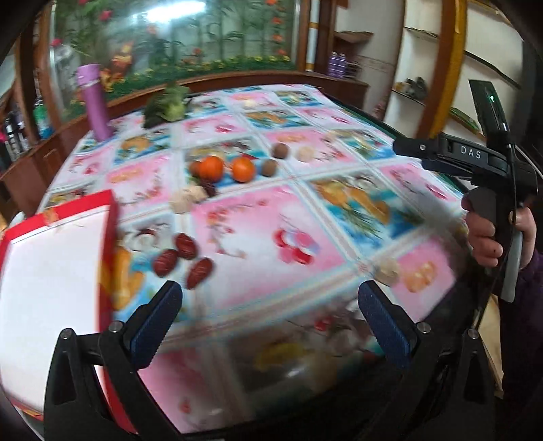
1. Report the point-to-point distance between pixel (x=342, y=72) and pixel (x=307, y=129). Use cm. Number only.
137.4
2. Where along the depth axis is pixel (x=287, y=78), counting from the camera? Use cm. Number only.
123.5
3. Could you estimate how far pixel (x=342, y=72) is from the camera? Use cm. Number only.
122.4
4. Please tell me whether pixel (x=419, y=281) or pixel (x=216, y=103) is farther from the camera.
pixel (x=216, y=103)
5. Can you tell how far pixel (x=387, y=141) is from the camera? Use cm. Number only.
40.0
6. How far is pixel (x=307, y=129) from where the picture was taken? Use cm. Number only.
38.8
